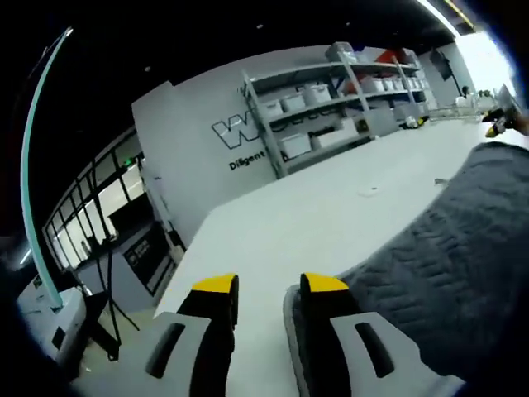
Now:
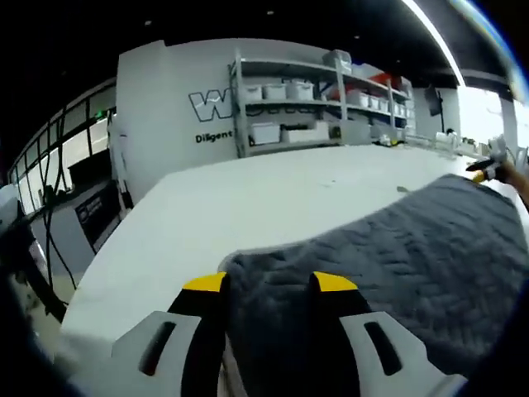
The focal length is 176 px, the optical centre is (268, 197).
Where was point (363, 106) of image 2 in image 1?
[379, 91]
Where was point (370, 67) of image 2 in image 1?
[372, 49]
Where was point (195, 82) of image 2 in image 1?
[213, 112]
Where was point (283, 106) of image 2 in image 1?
[305, 114]
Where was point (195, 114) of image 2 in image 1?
[223, 143]
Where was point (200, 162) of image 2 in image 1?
[240, 187]
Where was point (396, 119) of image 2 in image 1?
[414, 94]
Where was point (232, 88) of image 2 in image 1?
[251, 109]
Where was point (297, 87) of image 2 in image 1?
[313, 91]
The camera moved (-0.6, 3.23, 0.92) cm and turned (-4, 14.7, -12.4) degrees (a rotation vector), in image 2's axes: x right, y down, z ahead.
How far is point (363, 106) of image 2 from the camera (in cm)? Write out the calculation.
Same point in image 1: (379, 91)
Lens distortion: too large to triangulate
Depth by eye ≈ 238.2 cm
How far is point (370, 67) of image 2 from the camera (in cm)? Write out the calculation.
Same point in image 1: (372, 49)
Lens distortion: too large to triangulate
Depth by eye ≈ 288.9 cm
